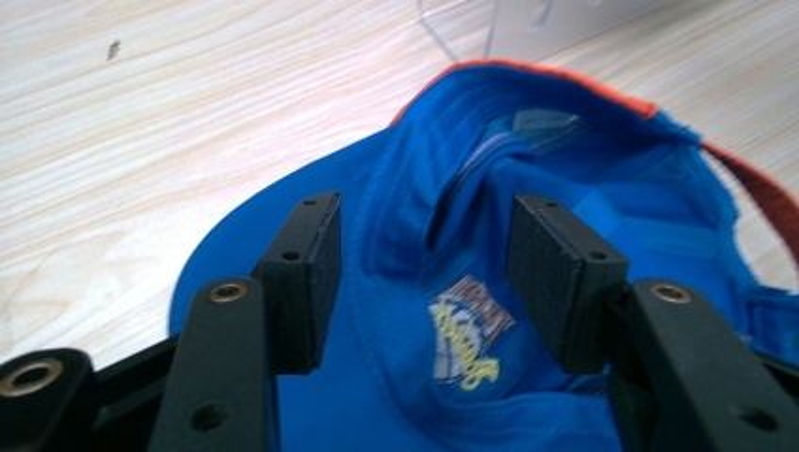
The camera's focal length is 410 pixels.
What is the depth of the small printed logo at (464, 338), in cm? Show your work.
Actual size ≈ 4.1 cm
Edges: (450, 383), (482, 284)
Size in the image = √((482 − 450)² + (383 − 284)²) = 104 px
Distance = focal length × actual size ÷ size in the image = 410 × 4.1 ÷ 104 = 16.2 cm
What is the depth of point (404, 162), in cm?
16.0
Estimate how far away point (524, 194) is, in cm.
11.0
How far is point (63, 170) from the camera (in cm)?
20.6
